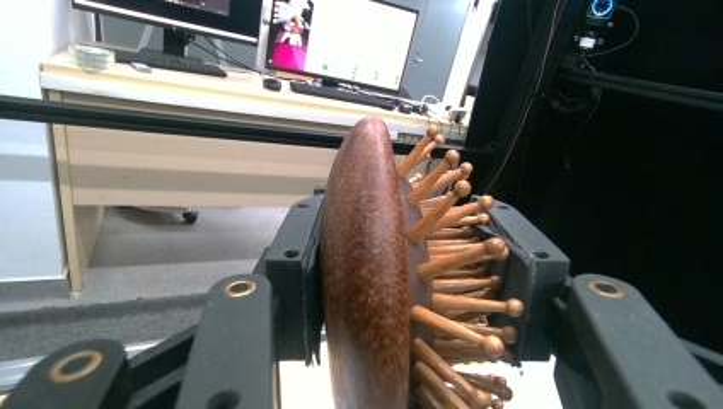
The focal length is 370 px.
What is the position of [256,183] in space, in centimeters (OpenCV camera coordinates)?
(-38.9, -7.9, 136.0)

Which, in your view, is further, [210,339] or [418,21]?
[418,21]

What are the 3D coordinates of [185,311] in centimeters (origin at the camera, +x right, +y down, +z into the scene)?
(-61.9, 37.2, 128.4)

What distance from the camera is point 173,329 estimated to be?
3.954 feet

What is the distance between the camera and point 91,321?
1.16m

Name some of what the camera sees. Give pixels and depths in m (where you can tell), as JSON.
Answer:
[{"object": "keyboard", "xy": [347, 89]}, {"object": "wooden desk", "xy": [173, 162], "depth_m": 1.206}]

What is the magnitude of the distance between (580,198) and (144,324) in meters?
1.53

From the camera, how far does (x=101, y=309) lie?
1.21m

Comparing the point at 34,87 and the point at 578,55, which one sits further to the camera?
the point at 578,55

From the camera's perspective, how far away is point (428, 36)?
14.844ft

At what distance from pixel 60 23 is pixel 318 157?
88.5cm

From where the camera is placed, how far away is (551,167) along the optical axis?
134.1 centimetres

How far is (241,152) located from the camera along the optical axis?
1277 millimetres

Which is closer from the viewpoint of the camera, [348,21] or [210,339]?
[210,339]

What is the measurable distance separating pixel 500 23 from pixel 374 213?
4.240 feet

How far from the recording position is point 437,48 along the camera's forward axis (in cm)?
463.0

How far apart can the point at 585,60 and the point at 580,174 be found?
14.80 inches

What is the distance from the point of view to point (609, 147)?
118.6cm
